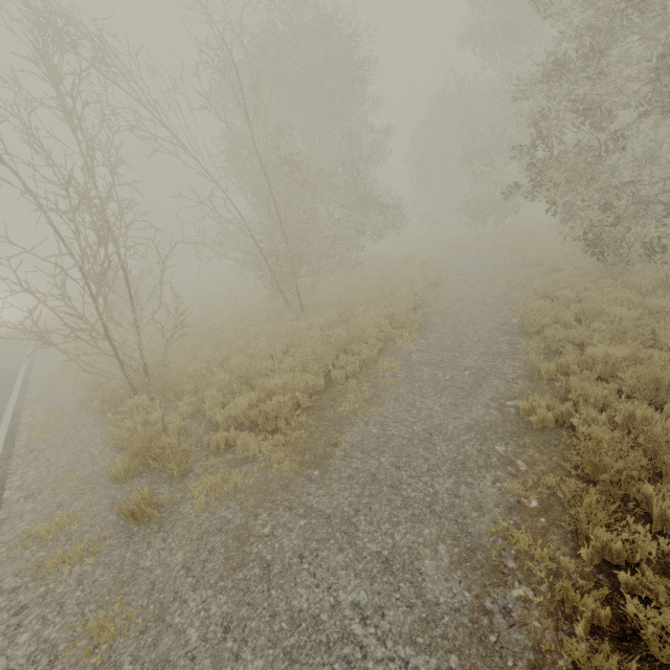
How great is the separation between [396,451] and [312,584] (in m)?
2.50

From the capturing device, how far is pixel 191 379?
927 centimetres

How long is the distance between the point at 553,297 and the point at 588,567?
9.51m

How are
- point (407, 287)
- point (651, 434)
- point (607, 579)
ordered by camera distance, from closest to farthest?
point (607, 579), point (651, 434), point (407, 287)

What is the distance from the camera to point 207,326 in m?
14.8

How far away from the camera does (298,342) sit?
1027 centimetres

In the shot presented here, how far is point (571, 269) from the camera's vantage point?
1314 cm

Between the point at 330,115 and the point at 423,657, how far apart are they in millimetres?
20810

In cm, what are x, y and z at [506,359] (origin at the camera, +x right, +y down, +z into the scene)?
(407, 59, 797)

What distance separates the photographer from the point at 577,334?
25.8 feet

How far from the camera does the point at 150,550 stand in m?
4.50

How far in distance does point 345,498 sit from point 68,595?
3.61m

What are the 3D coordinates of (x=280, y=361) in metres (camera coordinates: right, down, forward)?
(-1.68, 0.81, 10.22)

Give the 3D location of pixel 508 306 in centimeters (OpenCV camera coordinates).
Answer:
(583, -97, 1128)

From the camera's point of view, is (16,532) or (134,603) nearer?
(134,603)

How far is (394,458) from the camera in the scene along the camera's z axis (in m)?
5.58

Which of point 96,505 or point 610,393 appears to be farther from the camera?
point 610,393

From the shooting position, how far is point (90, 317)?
20484 mm

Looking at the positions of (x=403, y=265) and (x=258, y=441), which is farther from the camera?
(x=403, y=265)

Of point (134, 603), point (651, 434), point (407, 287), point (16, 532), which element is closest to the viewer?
point (134, 603)

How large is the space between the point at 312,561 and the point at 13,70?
38.4 ft

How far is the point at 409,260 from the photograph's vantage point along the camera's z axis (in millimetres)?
19719
